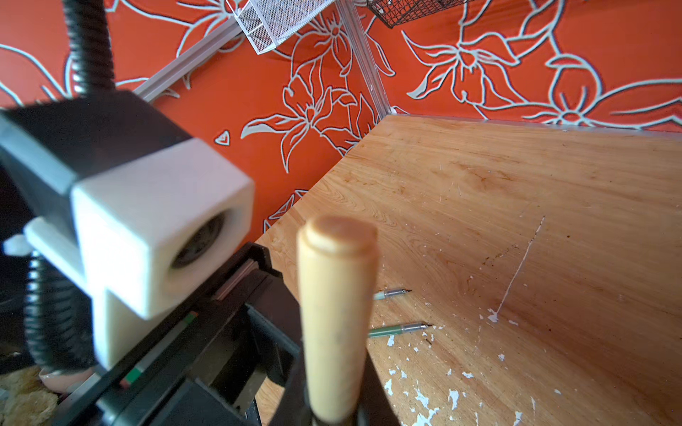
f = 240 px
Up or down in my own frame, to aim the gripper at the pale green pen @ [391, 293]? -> Down.
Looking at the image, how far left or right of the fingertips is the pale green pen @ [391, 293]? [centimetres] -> Right: 10.0 centimetres.
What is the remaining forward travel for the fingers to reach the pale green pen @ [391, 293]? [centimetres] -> Approximately 23.0 centimetres.
